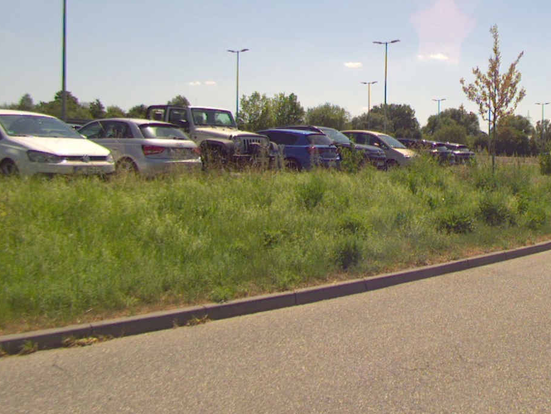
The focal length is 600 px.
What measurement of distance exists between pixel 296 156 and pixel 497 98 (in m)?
6.07

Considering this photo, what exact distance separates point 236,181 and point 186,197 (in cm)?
208

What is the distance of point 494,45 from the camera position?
53.4 feet

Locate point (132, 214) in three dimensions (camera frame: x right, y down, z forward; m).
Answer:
(-1.78, 0.07, 8.14)

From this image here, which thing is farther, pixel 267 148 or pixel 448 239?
pixel 267 148

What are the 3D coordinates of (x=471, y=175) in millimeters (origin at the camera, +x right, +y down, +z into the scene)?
(5620, -835, 16568)

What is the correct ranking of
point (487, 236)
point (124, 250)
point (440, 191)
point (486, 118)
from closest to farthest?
1. point (124, 250)
2. point (487, 236)
3. point (440, 191)
4. point (486, 118)

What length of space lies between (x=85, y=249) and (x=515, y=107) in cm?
1368

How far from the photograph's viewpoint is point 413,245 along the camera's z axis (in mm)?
8521

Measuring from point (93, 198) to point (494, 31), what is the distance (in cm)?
1248

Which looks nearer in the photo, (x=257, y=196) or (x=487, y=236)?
(x=487, y=236)

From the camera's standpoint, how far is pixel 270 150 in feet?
49.7

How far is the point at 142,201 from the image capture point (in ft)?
29.0

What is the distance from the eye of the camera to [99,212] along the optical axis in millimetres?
8249

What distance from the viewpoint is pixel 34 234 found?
720cm

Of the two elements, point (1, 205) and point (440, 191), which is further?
point (440, 191)

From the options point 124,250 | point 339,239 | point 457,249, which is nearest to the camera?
point 124,250

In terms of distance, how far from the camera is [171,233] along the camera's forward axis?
7.72 m

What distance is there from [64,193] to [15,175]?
4.90 feet

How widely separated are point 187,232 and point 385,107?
45119mm

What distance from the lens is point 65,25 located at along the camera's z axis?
90.4 ft

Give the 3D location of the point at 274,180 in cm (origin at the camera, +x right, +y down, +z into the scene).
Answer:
(2, -52, 1226)

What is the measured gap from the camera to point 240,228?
830 centimetres
